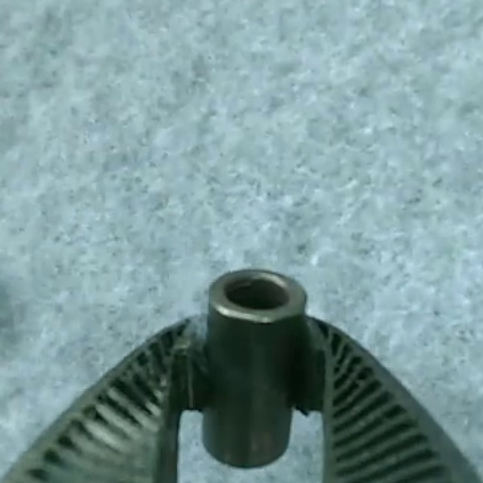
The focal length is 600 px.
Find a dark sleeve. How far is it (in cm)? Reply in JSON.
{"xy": [252, 365], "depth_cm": 10.8}
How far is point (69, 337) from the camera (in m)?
0.156
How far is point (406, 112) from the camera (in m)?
0.148
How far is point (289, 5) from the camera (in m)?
0.160
